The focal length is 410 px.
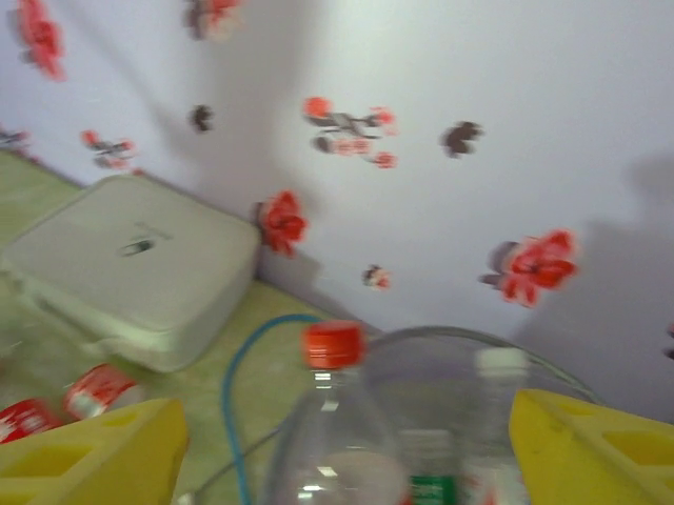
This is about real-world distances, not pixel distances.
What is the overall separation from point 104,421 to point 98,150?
2.285 feet

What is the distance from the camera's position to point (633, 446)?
7.0 cm

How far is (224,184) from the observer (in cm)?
58.9

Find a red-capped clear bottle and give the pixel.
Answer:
(332, 421)

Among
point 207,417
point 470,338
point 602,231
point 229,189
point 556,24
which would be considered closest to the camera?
point 470,338

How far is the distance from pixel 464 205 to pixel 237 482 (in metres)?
0.397

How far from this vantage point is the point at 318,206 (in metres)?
0.547

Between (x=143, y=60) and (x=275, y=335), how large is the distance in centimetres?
40.4

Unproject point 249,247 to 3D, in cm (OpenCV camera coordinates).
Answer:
(-12.6, -0.8, 57.0)

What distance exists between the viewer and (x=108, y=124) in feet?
2.006

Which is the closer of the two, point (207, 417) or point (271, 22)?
point (271, 22)

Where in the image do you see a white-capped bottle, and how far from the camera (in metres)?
(501, 368), 0.282 metres

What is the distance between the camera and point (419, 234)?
0.510 m

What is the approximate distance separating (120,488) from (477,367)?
0.914 ft

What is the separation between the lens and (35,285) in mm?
467

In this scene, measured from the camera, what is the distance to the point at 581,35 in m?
0.337

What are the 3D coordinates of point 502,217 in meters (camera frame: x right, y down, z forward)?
(0.181, -0.040, 0.455)

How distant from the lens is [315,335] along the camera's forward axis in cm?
20.0

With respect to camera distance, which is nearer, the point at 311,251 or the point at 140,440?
the point at 140,440
